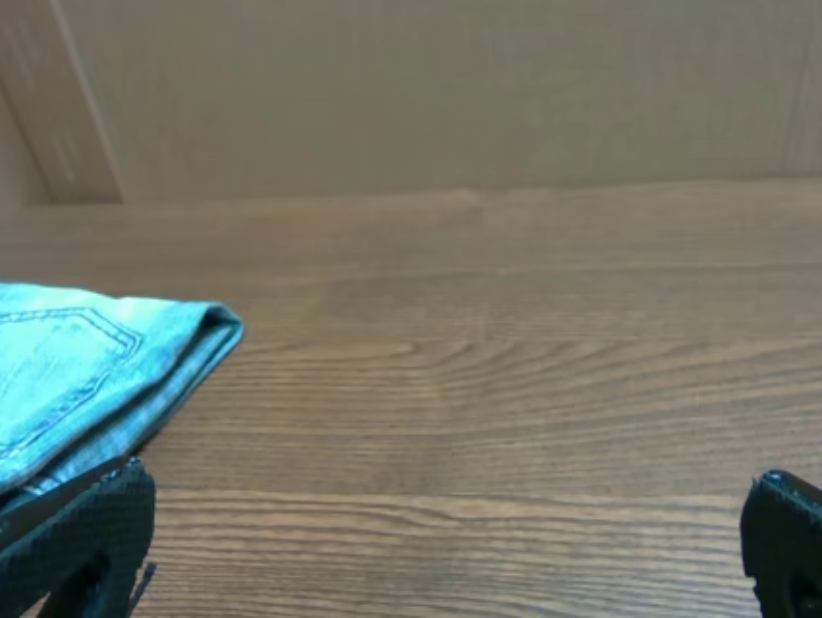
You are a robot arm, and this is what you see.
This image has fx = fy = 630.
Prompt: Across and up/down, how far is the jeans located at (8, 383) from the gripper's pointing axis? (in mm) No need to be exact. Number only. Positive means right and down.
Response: [-256, 142]

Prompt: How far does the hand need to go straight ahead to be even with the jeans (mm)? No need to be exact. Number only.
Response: 221

